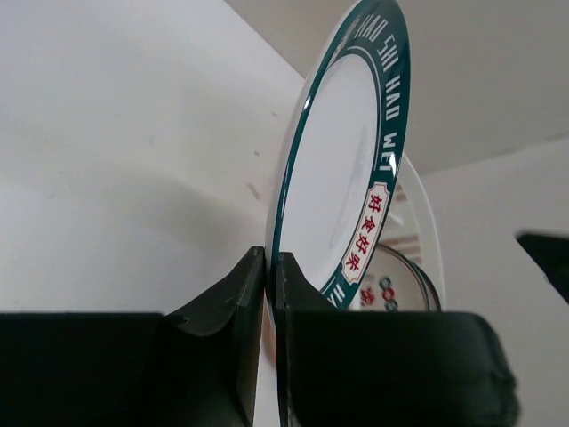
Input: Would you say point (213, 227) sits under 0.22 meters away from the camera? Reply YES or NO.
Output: NO
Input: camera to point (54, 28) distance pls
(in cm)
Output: around 35.2 centimeters
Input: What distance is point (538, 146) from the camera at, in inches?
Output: around 34.5 inches
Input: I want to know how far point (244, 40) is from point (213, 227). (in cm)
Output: around 34.8 centimeters
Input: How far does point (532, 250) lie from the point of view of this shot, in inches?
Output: around 13.8 inches
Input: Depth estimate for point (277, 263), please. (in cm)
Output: around 12.3 centimeters
